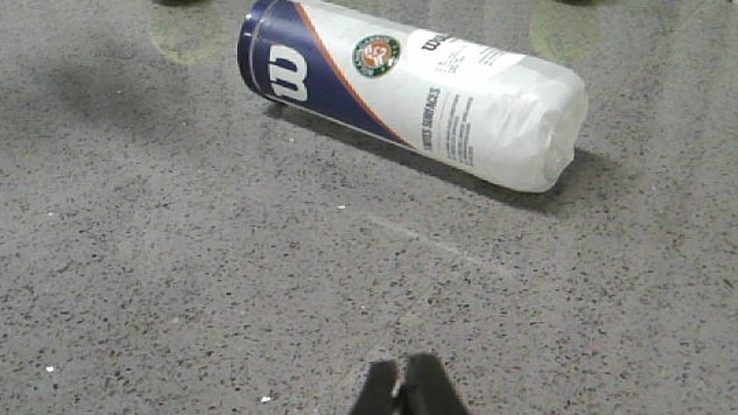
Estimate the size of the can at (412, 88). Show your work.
Actual span ≈ 22.2 cm
Edge pixels: (238, 35), (576, 139)
Apparent span = sqrt((576 - 238)^2 + (139 - 35)^2) = 354 px
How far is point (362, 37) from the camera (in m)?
0.399
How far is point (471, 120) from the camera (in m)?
0.363
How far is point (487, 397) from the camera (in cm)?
29.3
